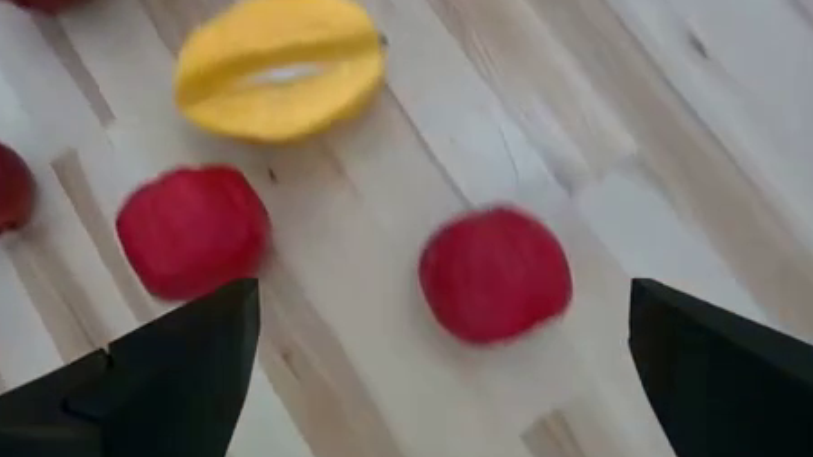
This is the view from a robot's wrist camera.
(1) To make the yellow star fruit at pixel (282,62) bump the small round red fruit at pixel (495,275) by a sideways shove, should the shove go leftward or rightward, as the camera sees it?
Solution: rightward
(2) If you cropped inward from the left edge of this photo, which would be cut off first, the yellow star fruit at pixel (282,62) or the small round red fruit at pixel (495,275)?
Solution: the yellow star fruit
